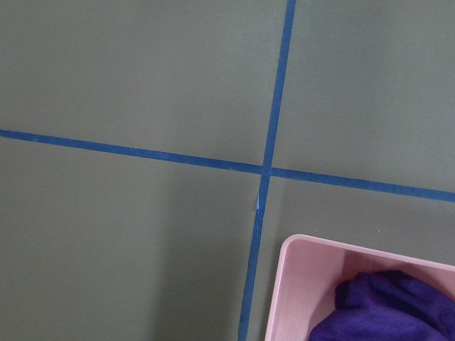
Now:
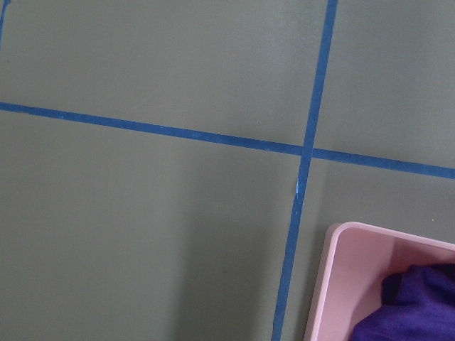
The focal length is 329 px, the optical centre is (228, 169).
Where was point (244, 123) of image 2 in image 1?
[209, 145]
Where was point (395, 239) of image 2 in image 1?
[344, 250]
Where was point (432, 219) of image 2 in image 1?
[378, 230]
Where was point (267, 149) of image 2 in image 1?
[230, 169]
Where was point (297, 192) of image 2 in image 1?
[258, 208]
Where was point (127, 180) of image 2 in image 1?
[99, 199]
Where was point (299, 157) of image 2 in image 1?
[259, 175]
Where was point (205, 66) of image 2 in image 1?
[172, 92]
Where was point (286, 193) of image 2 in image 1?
[248, 209]
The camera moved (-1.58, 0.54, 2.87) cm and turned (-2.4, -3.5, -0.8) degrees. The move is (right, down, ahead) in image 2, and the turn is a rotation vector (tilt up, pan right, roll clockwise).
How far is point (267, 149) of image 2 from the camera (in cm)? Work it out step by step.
Same point in image 1: (230, 169)
Lens distortion: small
Corrected for the turn = (230, 169) rotated by (2.4, 3.5, 0.8) degrees = (250, 155)
Disparity in x = 250 - 267 = -17 px
Pixels from centre = 250 - 228 = 22 px
Depth = (focal length * move right - pixels from centre * move ahead) / disparity = (329 * (-1.58) - 22 * 2.87) / (-17) = (-519.82 - 63.14) / (-17) = -582.96 / (-17) = 34.3 cm
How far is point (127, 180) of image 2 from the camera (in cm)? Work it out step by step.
Same point in image 1: (99, 199)
Lens distortion: small
Corrected for the turn = (99, 199) rotated by (2.4, 3.5, 0.8) degrees = (122, 183)
Disparity in x = 122 - 127 = -5 px, too small to triangulate
Depth by eye: about 37.1 cm
